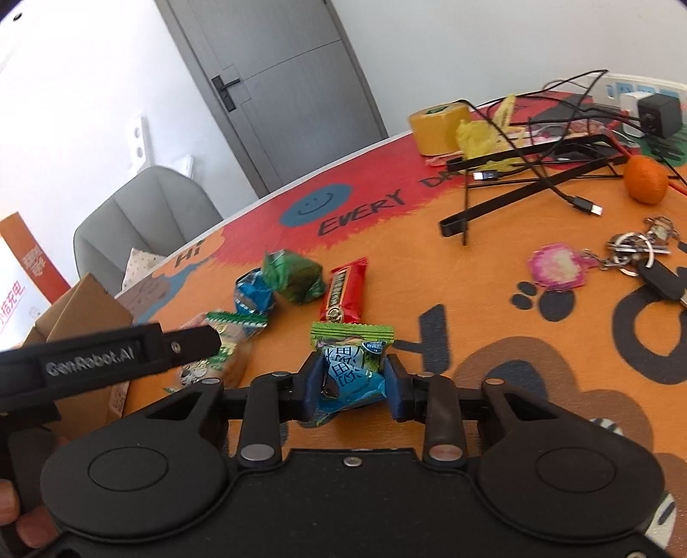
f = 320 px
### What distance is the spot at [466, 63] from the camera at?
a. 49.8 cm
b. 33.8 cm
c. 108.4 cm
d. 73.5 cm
d.

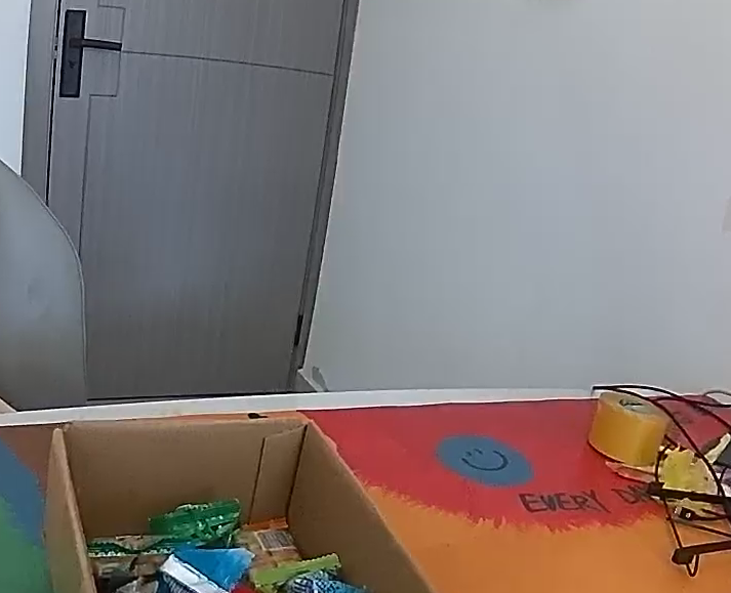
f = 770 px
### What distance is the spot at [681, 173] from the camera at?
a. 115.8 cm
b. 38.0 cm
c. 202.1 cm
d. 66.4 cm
a.

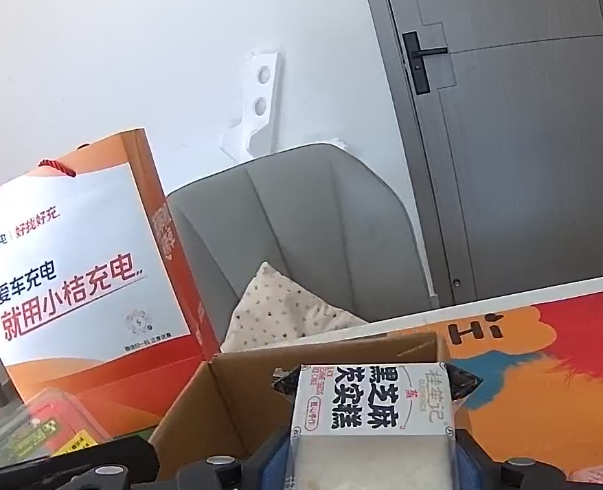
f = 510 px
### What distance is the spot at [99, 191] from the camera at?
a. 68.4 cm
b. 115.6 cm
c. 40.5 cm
c.

